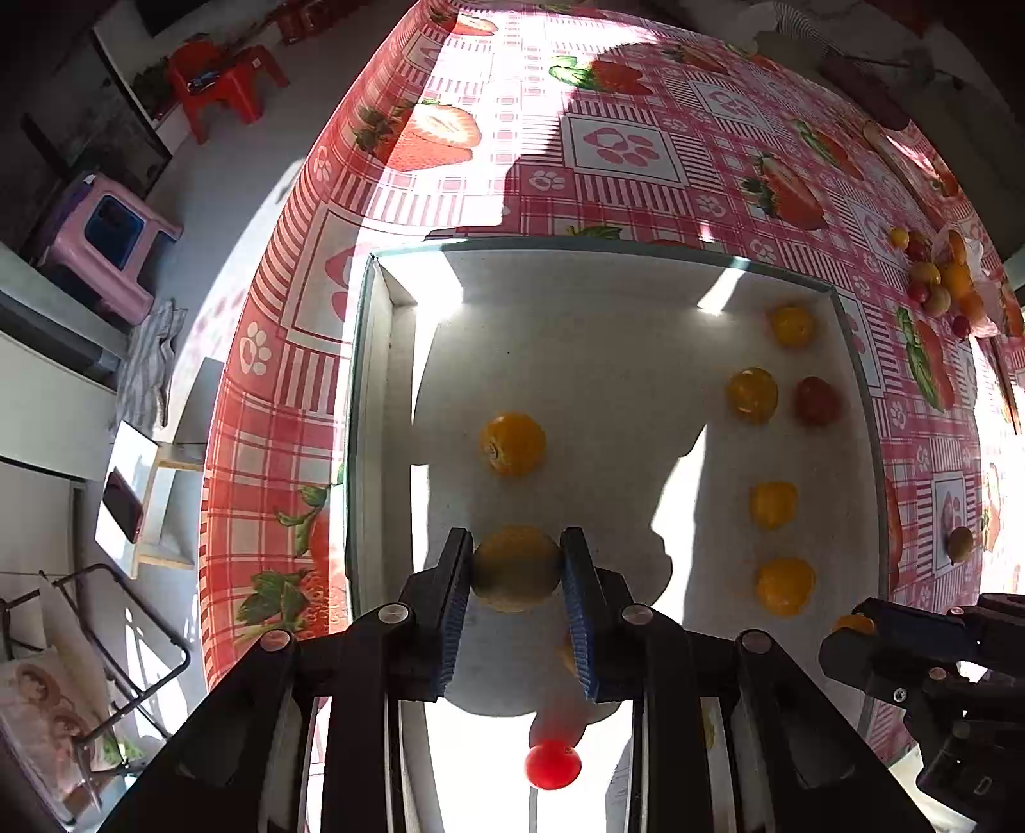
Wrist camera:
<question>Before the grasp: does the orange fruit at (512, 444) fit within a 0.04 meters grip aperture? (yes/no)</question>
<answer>yes</answer>
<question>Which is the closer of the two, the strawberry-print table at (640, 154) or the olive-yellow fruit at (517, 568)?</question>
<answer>It's the olive-yellow fruit.</answer>
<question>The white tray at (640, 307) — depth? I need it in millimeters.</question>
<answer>Looks like 160 millimeters.</answer>
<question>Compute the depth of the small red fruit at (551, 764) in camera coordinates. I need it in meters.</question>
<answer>Close to 0.104 meters.</answer>
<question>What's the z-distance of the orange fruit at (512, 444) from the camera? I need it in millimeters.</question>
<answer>129 millimeters, roughly.</answer>
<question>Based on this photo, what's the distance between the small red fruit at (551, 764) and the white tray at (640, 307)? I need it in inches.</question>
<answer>Approximately 7.3 inches.</answer>
